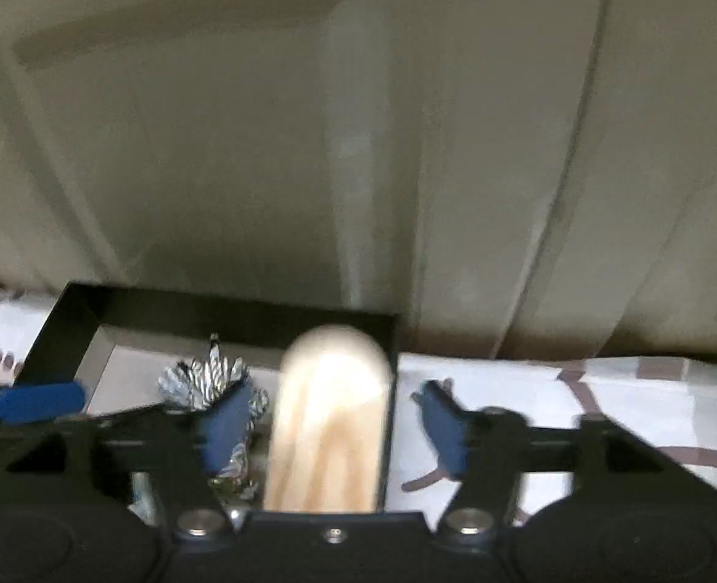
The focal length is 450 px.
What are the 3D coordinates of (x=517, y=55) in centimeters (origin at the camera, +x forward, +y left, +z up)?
(15.1, -6.2, 8.9)

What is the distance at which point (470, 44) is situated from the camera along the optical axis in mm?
149

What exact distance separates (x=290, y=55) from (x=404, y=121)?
52mm

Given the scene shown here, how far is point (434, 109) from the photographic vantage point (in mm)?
170

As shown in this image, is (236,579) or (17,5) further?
(17,5)

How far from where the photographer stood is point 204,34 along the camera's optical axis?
5.54 inches

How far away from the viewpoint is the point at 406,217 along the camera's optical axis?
21.2 cm

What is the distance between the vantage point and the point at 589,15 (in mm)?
135

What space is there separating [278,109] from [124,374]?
194 mm

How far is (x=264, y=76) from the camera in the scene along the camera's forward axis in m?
0.156

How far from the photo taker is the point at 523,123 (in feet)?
0.573

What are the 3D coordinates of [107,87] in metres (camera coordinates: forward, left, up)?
(0.151, 0.101, 0.083)

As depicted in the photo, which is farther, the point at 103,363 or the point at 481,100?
the point at 103,363

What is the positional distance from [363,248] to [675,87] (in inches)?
6.80

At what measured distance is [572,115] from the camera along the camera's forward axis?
17.0 cm

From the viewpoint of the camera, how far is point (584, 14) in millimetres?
135

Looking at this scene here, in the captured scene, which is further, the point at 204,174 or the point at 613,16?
the point at 204,174

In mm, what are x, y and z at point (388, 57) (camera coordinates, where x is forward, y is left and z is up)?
(153, -12, 86)

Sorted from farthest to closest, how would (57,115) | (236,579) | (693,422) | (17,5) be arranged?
(693,422)
(57,115)
(17,5)
(236,579)

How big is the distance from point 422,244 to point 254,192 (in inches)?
3.37

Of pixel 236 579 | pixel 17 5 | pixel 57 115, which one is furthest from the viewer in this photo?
pixel 57 115

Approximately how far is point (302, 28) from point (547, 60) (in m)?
0.095

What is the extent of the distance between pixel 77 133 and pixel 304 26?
110mm
